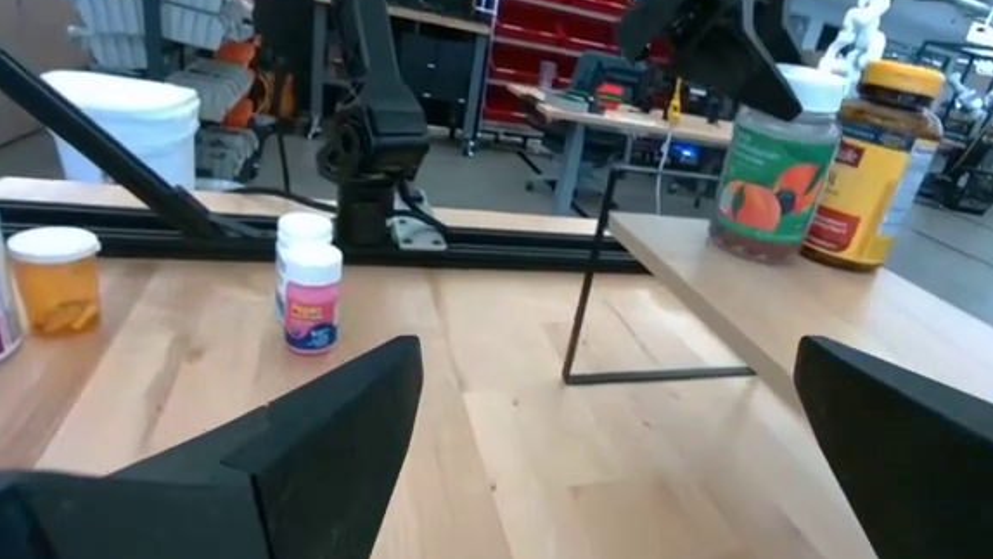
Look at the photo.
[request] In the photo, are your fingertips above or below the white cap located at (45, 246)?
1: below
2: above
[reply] 1
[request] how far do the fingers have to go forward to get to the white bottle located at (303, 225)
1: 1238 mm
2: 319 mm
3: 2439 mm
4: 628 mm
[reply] 2
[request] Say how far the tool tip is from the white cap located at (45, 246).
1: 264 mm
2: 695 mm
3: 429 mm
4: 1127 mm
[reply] 3
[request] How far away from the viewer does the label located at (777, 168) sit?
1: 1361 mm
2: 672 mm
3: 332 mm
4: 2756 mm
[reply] 3
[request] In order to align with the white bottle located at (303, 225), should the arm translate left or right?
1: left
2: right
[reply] 1
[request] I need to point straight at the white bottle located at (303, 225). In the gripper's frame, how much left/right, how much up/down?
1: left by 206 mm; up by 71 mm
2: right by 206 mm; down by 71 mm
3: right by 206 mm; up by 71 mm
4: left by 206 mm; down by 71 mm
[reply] 4
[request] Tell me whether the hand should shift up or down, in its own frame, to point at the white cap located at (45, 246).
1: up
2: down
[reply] 2
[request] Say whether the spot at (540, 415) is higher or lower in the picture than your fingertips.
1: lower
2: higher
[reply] 1
